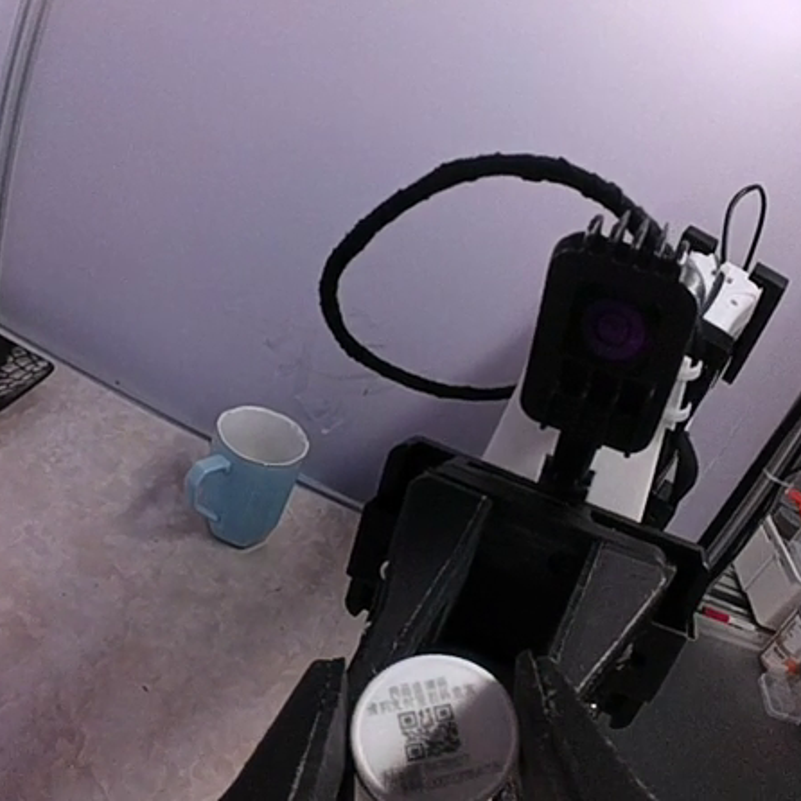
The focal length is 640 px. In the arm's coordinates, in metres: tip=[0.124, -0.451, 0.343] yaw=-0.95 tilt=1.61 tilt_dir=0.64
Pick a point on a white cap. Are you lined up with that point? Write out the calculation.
White cap: at (435, 721)
Where the gripper would land if it went straight down: (431, 684)
Error right in the image ≈ -0.002 m
Error up in the image ≈ -0.011 m
Image right, in the arm's axes = (cos(yaw), sin(yaw)) = (cos(-0.95), sin(-0.95)) = (0.582, -0.813)
Image up, in the arm's axes = (-sin(yaw), cos(yaw)) = (0.813, 0.582)
Move = error right * image right + error up * image up = -0.002 * (0.582, -0.813) + (-0.011) * (0.813, 0.582) = (-0.010, -0.005) m
Goal = tip + move = (0.124, -0.451) + (-0.010, -0.005) = (0.114, -0.456) m
Length of the move = sqrt((-0.010)^2 + (-0.005)^2) = 0.011 m
Lined up (within 0.02 m)? 0.011 < 0.02, so yes
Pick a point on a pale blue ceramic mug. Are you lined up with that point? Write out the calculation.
Pale blue ceramic mug: at (239, 485)
Where the gripper would land if it went straight down: (431, 684)
Error right in the image ≈ -0.070 m
Error up in the image ≈ 0.358 m
Image right, in the arm's axes = (cos(yaw), sin(yaw)) = (cos(-0.95), sin(-0.95)) = (0.582, -0.813)
Image up, in the arm's axes = (-sin(yaw), cos(yaw)) = (0.813, 0.582)
Move = error right * image right + error up * image up = -0.070 * (0.582, -0.813) + 0.358 * (0.813, 0.582) = (0.250, 0.265) m
Goal = tip + move = (0.124, -0.451) + (0.250, 0.265) = (0.374, -0.186) m
Length of the move = sqrt(0.250^2 + 0.265^2) = 0.364 m
Lined up (within 0.02 m)? 0.364 >= 0.02, so no
